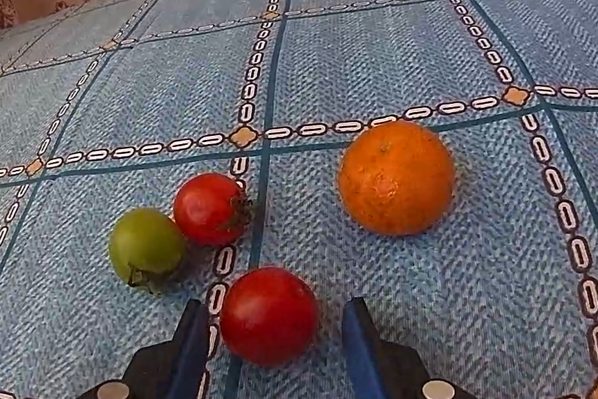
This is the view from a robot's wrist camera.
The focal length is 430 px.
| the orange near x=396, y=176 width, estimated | 3.9 centimetres |
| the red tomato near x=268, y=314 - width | 2.7 centimetres |
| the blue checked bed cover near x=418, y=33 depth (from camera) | 21.8 centimetres |
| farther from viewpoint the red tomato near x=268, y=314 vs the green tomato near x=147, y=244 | the green tomato |
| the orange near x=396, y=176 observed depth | 12.5 centimetres |
